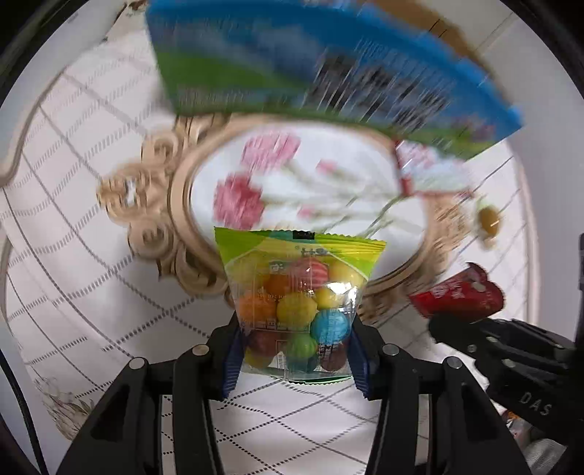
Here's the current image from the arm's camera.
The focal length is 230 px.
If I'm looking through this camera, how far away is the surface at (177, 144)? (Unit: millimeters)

135

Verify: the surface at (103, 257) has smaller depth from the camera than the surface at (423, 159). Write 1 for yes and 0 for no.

1

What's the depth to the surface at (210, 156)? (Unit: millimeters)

144

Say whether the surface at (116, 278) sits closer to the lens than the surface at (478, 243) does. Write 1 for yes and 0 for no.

1

